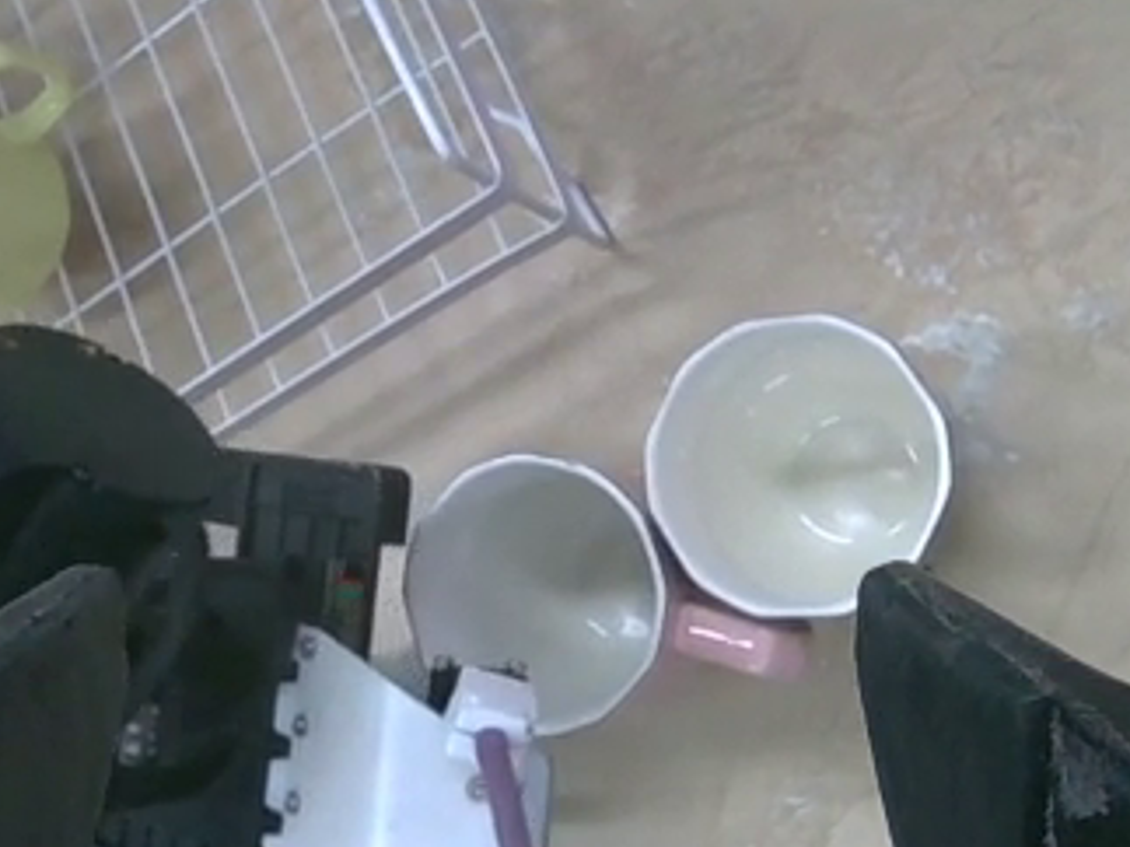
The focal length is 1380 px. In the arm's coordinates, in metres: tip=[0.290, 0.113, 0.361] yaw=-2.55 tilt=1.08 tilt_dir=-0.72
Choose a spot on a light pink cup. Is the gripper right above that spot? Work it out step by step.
Light pink cup: pixel (799, 460)
Spot straight below the gripper: (946, 613)
Error right in the picture ≈ -0.048 m
Error up in the picture ≈ 0.054 m
Picture right, in the arm's axes = (cos(yaw), sin(yaw)) = (cos(-2.55), sin(-2.55)) = (-0.830, -0.558)
Picture up, in the arm's axes = (-sin(yaw), cos(yaw)) = (0.558, -0.830)
Move = error right · picture right + error up · picture up = -0.048 · (-0.830, -0.558) + 0.054 · (0.558, -0.830) = (0.070, -0.018) m
New position = tip + move = (0.290, 0.113) + (0.070, -0.018) = (0.360, 0.095) m
Distance to move = √(0.070² + (-0.018)²) = 0.072 m
Lined up (within 0.02 m)? 0.072 ≥ 0.02, so no
